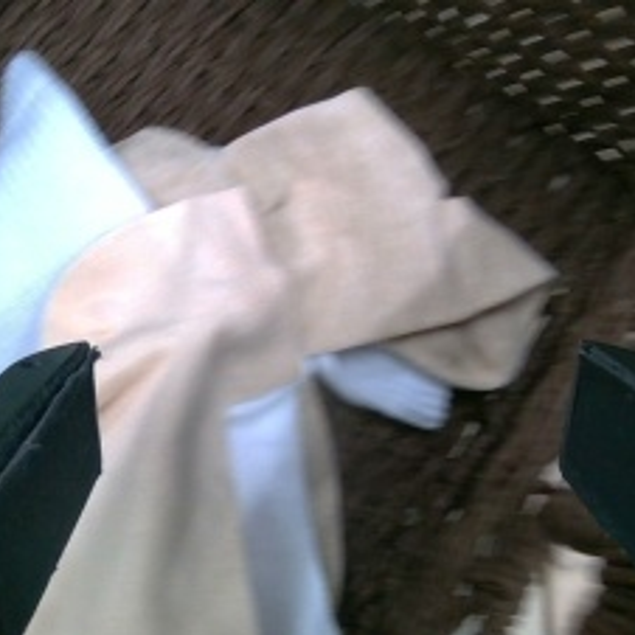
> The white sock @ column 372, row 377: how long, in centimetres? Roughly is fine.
5 cm.
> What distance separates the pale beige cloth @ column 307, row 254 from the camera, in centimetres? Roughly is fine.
20 cm.
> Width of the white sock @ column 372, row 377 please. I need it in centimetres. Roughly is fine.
2 cm.
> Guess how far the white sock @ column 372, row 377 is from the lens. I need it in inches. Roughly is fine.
8 in.
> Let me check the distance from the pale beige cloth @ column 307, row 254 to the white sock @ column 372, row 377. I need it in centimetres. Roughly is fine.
5 cm.
